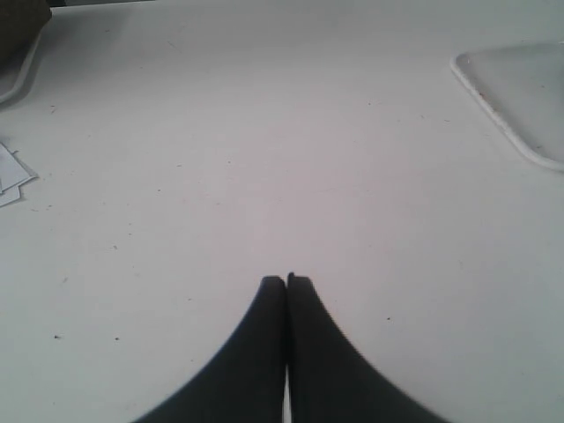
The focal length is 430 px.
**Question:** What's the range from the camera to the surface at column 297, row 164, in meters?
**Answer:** 0.36 meters.

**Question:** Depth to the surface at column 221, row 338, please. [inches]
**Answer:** 10 inches.

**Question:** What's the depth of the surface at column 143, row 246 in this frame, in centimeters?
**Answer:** 31 centimeters.

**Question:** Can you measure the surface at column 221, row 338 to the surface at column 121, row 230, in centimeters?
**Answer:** 12 centimeters.

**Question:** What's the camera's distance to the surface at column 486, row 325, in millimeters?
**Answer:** 250 millimeters.

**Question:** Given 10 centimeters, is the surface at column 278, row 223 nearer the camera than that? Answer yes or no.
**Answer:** No.

